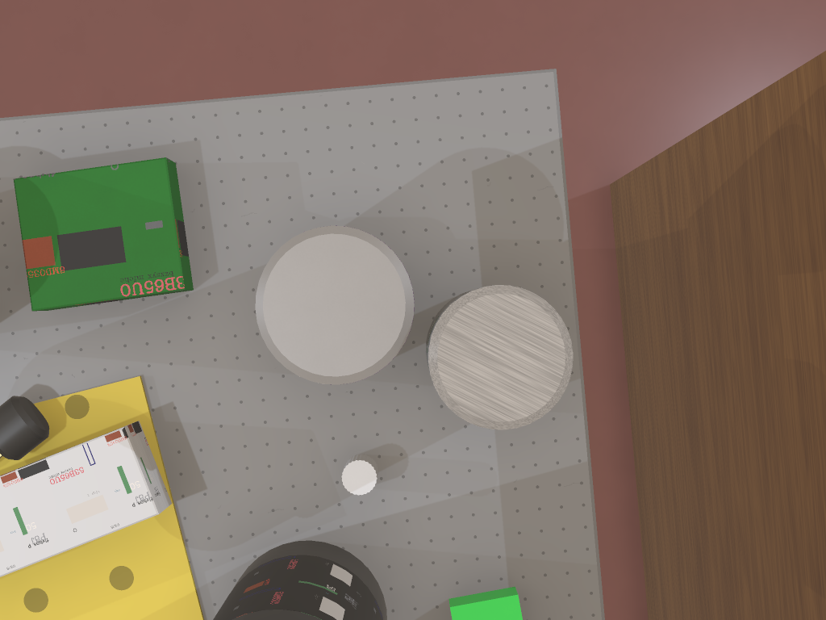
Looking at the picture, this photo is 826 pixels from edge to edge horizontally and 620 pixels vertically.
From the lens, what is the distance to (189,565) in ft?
2.234

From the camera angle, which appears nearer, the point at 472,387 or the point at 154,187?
the point at 472,387

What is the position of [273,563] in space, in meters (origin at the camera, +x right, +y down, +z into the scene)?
(-0.071, 0.129, 0.630)

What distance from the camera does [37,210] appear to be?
2.142 ft

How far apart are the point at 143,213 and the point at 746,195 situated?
0.508m

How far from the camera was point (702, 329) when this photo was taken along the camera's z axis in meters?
1.147

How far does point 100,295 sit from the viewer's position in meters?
0.653

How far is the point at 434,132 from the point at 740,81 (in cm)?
101.5

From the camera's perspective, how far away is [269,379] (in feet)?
2.235

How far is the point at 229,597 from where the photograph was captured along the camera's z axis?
60.4 centimetres

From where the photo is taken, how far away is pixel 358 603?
59.4cm

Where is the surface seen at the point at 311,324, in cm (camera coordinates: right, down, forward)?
(-4.7, 0.7, 57.1)

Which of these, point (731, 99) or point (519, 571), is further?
point (731, 99)

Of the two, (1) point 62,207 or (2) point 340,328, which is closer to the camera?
(2) point 340,328

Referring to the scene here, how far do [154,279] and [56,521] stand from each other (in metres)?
0.135

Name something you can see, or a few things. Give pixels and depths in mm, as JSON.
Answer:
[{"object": "cap", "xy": [360, 475], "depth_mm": 656}]

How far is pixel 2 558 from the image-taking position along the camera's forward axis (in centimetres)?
64.2

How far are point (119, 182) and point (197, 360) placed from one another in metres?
0.106
